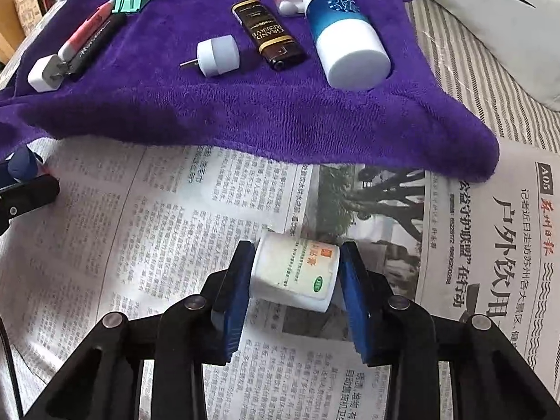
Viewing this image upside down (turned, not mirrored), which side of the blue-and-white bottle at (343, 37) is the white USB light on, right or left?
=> Right.
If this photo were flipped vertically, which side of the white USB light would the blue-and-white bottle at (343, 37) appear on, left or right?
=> Right.
